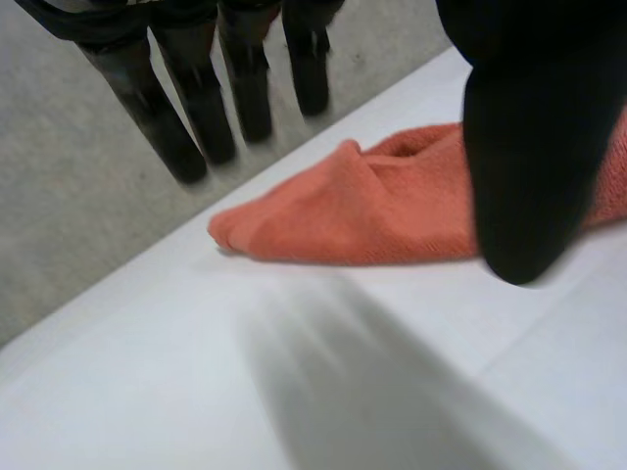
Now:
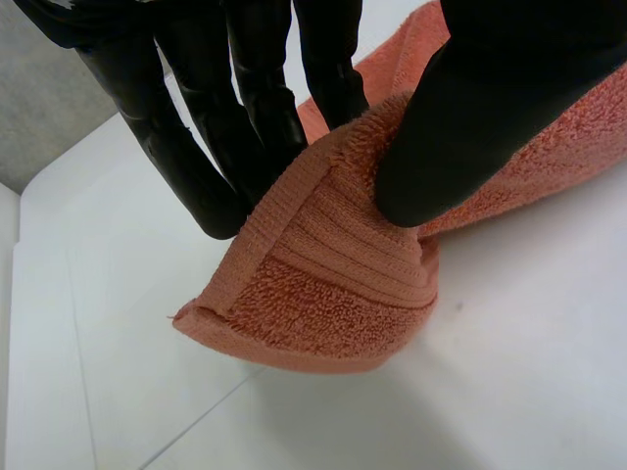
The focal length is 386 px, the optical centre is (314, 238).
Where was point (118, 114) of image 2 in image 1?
[97, 284]
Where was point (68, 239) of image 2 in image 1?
out of view
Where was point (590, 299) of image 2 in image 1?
out of view
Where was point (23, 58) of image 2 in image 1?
[13, 239]
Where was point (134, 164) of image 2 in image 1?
[73, 352]
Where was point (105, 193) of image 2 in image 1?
[32, 385]
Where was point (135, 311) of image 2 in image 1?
out of view
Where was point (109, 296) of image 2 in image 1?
out of view
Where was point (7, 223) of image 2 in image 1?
out of view
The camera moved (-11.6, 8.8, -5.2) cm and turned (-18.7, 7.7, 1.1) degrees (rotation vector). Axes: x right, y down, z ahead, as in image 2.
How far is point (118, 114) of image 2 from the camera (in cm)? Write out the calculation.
Same point in image 1: (97, 284)
Lens distortion: small
With the camera's turn undone = (97, 284) rotated by (18.7, -7.7, -1.1) degrees = (19, 160)
Disparity in x = 19 − 118 = -99 px
Pixels from centre = 19 − 314 = -295 px
Depth = (focal length × move right − pixels from centre × move ahead) / disparity = (386 × (-11.6) − (-295) × (-5.2)) / (-99) = (-4477.6 − 1534) / (-99) = -6011.6 / (-99) = 60.7 cm
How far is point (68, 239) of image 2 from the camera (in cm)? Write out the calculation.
Same point in image 1: out of view, so can't triangulate
Depth ≈ 43.0 cm
